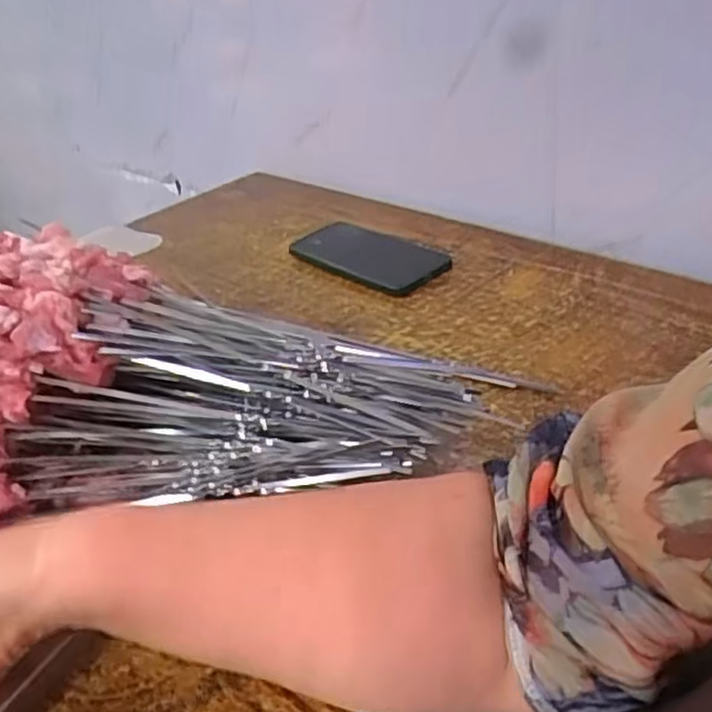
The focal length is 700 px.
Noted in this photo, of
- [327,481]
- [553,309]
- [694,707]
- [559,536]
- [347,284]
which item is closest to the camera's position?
[694,707]

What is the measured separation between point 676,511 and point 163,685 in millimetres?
253

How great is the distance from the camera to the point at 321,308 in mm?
644

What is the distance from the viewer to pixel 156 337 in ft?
1.402

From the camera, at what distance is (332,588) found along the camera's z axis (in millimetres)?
285

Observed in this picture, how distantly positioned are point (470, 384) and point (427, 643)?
255 millimetres

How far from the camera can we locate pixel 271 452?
0.390 meters

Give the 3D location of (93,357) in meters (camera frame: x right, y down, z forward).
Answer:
(-0.157, 0.001, 0.422)

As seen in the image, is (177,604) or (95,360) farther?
(95,360)

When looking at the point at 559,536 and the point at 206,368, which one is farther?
the point at 206,368

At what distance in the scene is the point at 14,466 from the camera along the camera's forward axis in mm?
414

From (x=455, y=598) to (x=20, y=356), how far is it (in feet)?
0.937

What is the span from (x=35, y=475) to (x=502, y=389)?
1.019 feet

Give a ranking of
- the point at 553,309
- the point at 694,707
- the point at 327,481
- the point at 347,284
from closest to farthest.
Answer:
the point at 694,707 < the point at 327,481 < the point at 553,309 < the point at 347,284

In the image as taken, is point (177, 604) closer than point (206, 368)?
Yes

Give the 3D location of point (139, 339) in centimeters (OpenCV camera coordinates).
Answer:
(-13.2, -1.0, 42.8)

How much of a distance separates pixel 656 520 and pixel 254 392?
239 millimetres

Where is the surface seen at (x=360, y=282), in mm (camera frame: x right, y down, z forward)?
(5, -70, 672)

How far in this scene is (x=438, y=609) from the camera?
28.5 centimetres

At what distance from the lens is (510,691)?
0.301 m

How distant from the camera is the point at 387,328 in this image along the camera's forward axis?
1.955 ft

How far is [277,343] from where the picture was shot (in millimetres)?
440

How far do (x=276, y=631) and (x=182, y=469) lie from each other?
14.3 cm
